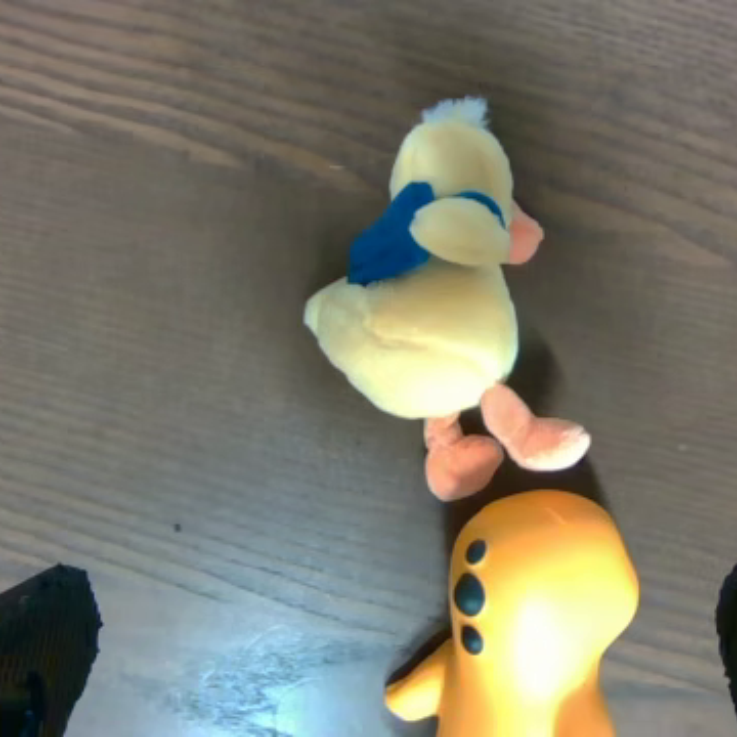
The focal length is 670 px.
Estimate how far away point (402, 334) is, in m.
0.222
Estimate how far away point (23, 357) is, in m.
0.277
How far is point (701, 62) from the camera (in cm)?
30.8
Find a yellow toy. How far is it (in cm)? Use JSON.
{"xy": [410, 324], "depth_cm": 22.2}
